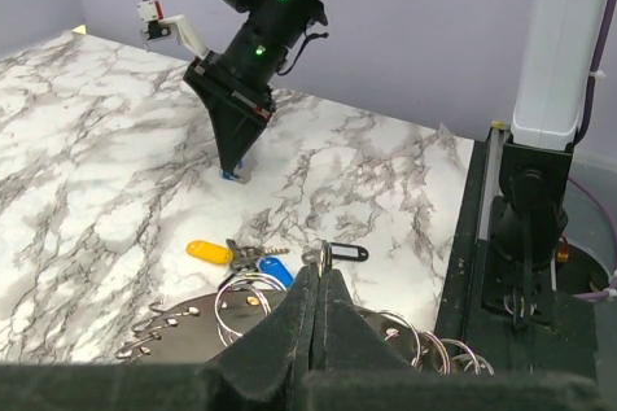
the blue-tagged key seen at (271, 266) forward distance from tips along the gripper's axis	20.2 cm.
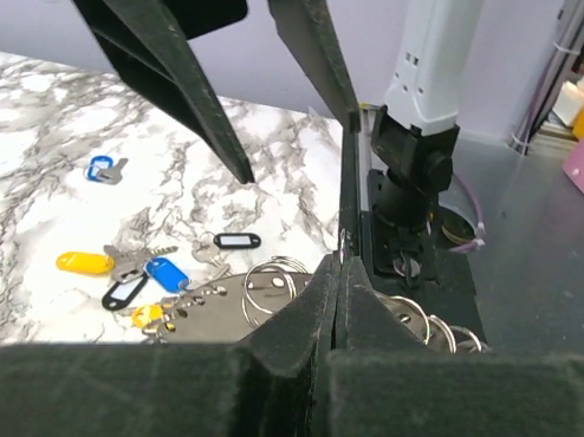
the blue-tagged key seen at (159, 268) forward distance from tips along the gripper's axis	15.1 cm.
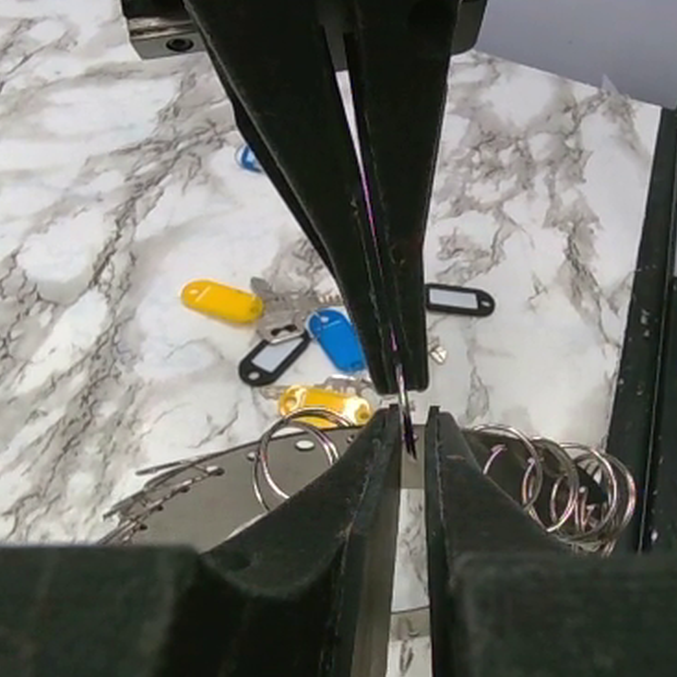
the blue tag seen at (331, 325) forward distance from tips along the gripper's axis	19.0 cm.
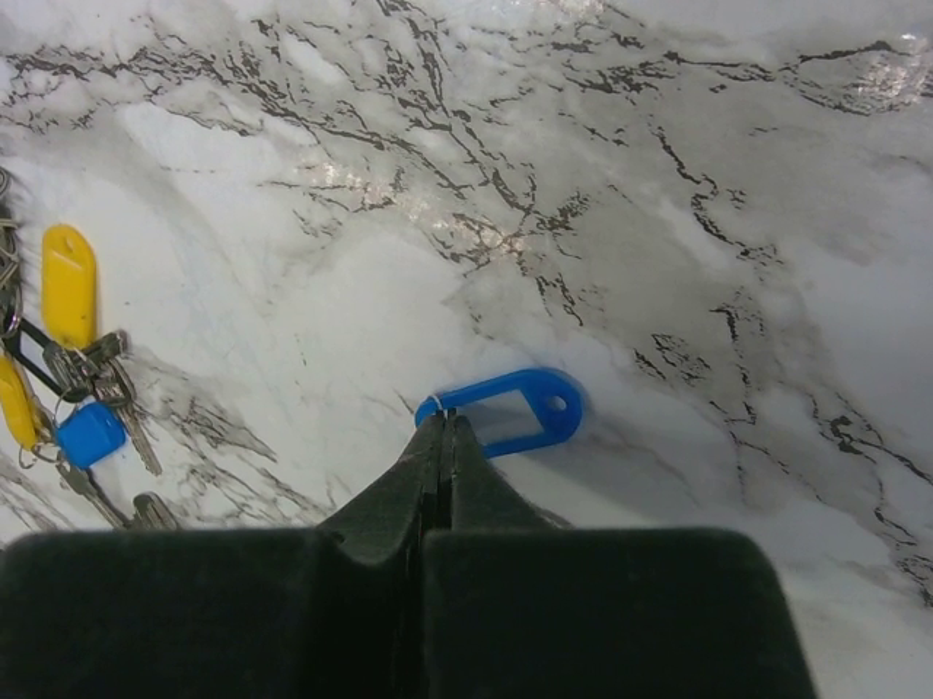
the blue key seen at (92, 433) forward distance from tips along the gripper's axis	4.7 cm.
